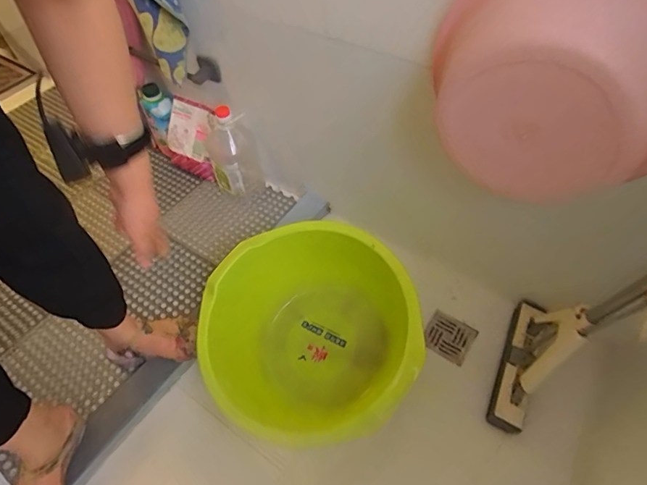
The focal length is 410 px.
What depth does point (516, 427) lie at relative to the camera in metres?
0.788

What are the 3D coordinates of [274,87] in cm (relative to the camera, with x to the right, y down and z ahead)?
(-11.4, -35.9, 94.1)

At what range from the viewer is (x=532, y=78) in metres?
0.491

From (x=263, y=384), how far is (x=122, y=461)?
1.020ft

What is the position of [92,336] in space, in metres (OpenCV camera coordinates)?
(-0.553, 0.225, 0.944)

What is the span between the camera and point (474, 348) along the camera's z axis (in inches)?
39.06

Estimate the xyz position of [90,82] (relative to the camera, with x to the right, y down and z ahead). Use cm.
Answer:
(-22.7, -15.6, 38.9)

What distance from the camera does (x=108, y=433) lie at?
3.224 ft

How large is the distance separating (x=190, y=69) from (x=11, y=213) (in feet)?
2.088

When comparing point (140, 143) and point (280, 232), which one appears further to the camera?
point (280, 232)

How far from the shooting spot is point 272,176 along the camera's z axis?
4.053 feet

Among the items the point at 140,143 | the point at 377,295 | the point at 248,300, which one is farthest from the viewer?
the point at 248,300

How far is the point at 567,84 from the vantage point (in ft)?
1.521

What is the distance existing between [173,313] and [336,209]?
53.4 cm

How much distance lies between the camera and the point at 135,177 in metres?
0.464

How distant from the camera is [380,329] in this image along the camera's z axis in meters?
0.888

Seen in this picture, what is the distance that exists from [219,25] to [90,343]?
0.786 metres

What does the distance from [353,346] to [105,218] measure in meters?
0.834

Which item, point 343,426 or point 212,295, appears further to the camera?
point 212,295

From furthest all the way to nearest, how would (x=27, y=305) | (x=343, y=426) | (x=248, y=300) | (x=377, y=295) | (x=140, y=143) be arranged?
(x=27, y=305), (x=248, y=300), (x=377, y=295), (x=343, y=426), (x=140, y=143)

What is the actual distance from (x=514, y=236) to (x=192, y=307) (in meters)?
0.798

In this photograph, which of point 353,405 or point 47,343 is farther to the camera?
point 47,343

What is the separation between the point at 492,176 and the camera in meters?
0.625
